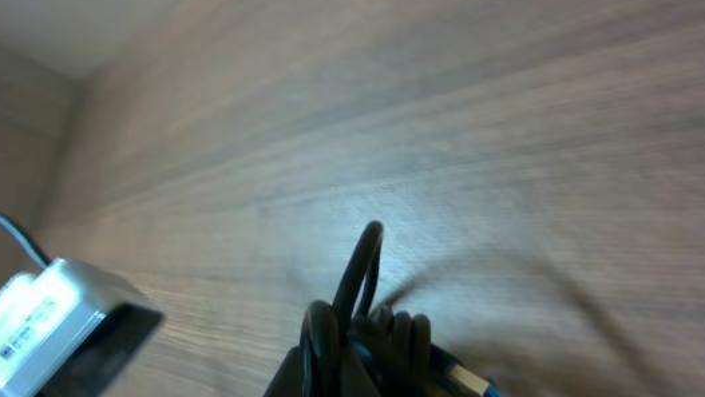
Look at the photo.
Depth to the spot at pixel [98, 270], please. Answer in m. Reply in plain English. The depth of the spot at pixel [98, 270] is 0.138 m.
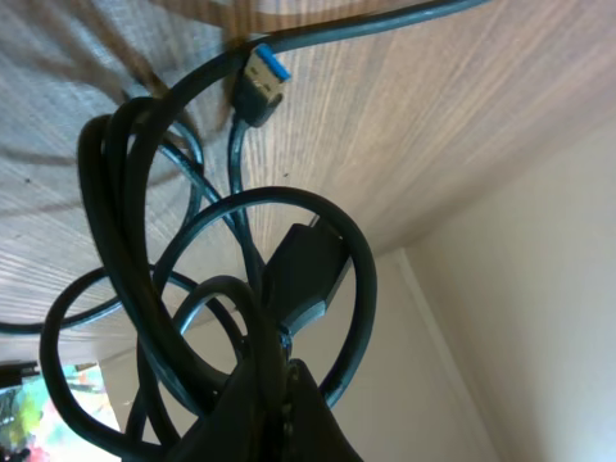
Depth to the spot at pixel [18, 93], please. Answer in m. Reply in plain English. The depth of the spot at pixel [18, 93] is 0.105 m.
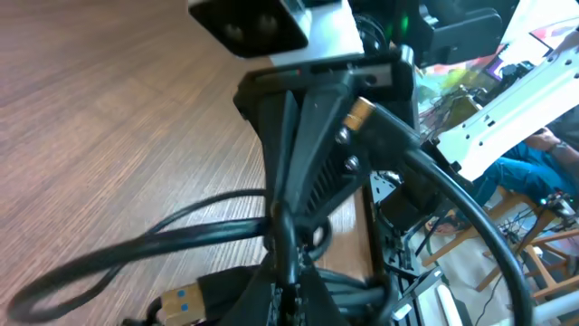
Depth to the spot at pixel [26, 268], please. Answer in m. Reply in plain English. The depth of the spot at pixel [26, 268] is 0.236 m.
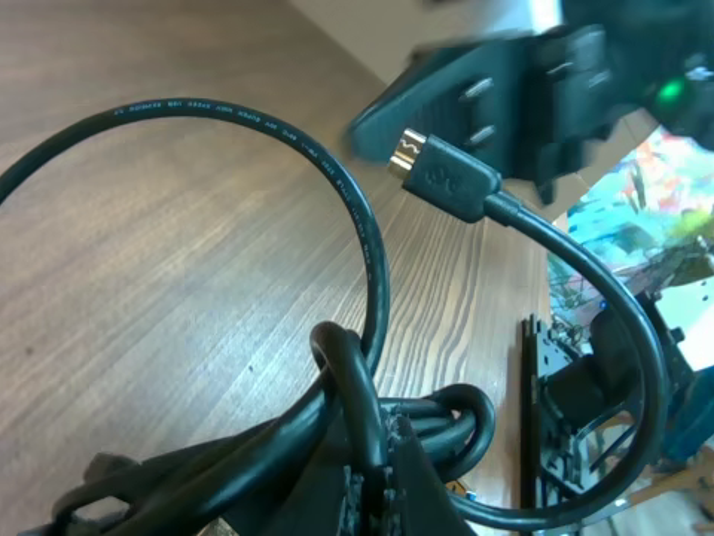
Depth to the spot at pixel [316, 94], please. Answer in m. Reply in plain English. The depth of the spot at pixel [316, 94] is 0.704 m.
